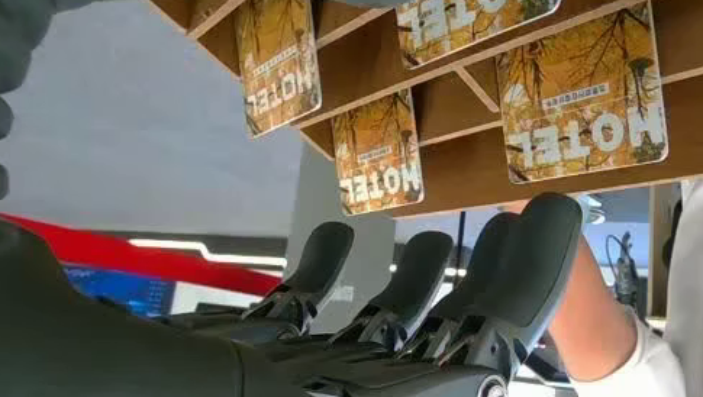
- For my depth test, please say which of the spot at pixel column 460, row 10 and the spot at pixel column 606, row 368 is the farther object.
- The spot at pixel column 606, row 368.
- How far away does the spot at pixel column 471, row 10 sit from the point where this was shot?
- 14.1 cm.
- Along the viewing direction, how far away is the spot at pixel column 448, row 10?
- 14.7 cm.
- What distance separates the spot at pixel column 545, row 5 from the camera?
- 12.5 cm.
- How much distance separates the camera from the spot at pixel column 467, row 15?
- 14.2 cm.
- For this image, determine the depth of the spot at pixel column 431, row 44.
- 15.2 cm.
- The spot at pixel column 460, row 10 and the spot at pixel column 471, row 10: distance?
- 0.4 cm.
